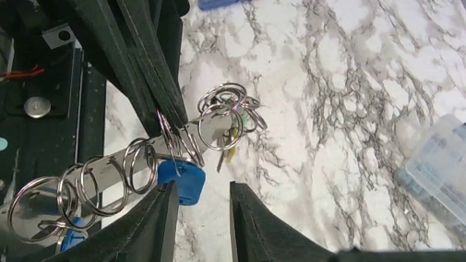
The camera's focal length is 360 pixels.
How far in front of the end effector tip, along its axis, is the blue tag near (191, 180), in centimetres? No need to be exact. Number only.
1
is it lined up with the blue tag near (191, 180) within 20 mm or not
yes
